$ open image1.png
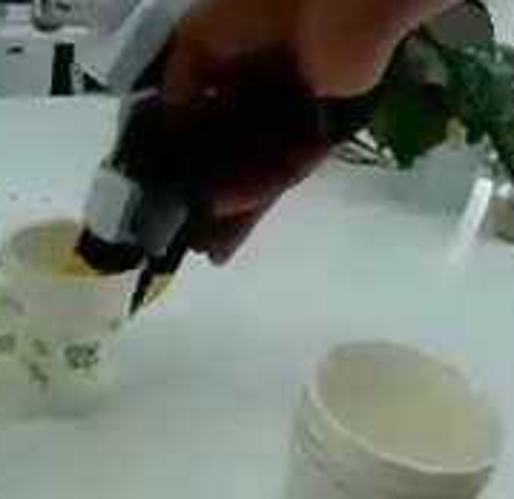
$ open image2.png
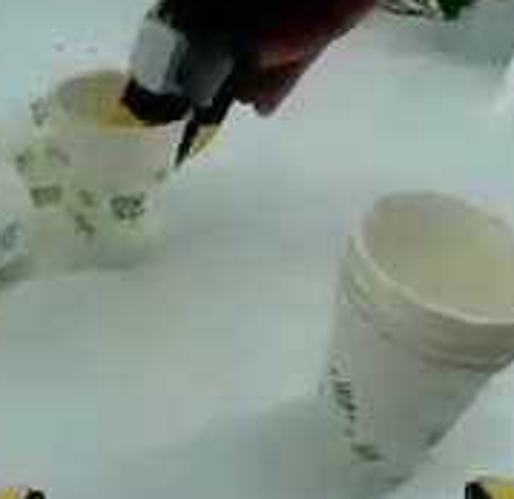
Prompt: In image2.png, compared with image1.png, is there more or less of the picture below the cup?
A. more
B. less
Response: A.

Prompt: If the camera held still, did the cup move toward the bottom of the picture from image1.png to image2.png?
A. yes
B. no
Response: B.

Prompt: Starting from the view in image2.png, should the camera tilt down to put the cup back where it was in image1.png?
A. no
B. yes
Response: A.

